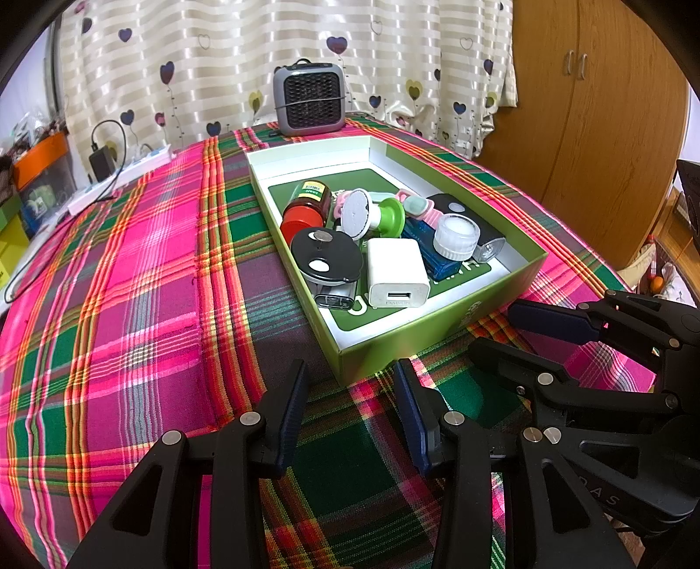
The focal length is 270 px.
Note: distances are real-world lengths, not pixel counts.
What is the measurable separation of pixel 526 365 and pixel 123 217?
417 millimetres

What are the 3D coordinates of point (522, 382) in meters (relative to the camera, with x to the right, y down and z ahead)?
(0.073, 0.036, 0.093)

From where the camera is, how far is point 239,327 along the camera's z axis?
14.5cm

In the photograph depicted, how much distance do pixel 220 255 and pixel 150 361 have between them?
95 mm

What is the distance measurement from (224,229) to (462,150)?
0.978 m

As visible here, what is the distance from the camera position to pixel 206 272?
17.5 cm

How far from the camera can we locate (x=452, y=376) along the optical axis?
125 millimetres

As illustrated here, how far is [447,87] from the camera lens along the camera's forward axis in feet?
2.198

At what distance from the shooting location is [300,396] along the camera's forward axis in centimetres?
9.8

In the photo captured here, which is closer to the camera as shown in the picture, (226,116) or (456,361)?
(456,361)

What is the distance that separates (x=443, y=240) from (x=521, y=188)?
960 millimetres

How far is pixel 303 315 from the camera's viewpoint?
0.151m

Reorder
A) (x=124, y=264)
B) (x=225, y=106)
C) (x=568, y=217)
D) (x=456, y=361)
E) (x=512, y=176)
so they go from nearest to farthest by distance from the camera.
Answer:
(x=456, y=361)
(x=124, y=264)
(x=225, y=106)
(x=568, y=217)
(x=512, y=176)

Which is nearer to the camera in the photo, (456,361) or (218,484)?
(218,484)

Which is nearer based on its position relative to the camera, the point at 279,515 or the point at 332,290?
the point at 279,515

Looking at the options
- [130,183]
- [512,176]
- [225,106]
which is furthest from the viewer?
[512,176]

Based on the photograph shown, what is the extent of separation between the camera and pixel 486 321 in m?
0.147

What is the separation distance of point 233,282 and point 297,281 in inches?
2.50

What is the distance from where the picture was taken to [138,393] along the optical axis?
0.111m

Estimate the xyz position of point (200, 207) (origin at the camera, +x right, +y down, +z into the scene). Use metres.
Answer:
(-0.155, -0.094, 0.240)

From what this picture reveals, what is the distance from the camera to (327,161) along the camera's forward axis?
280mm

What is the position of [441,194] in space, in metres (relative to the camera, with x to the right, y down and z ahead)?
(0.074, -0.084, 0.198)

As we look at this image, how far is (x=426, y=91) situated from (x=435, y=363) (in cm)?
87.5
